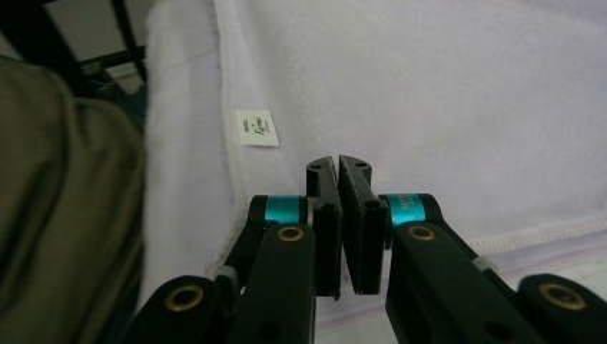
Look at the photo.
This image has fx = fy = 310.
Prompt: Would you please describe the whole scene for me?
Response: A pale, whitish cloth with a stitched edge and a small tag lies spread out over a light-coloured surface. A black gripper with two teal bands reaches in from the bottom, its jaws close together. Olive-brown fabric is visible along the left side, with a dark, blurry background above it.

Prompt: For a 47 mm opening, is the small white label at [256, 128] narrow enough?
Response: Yes

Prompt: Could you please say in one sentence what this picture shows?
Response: The picture shows a black two-fingered gripper above a pale cloth that has a small tag near its edge, with olive-brown fabric off to the left.

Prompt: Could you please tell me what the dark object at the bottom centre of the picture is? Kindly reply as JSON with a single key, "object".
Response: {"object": "robot gripper"}

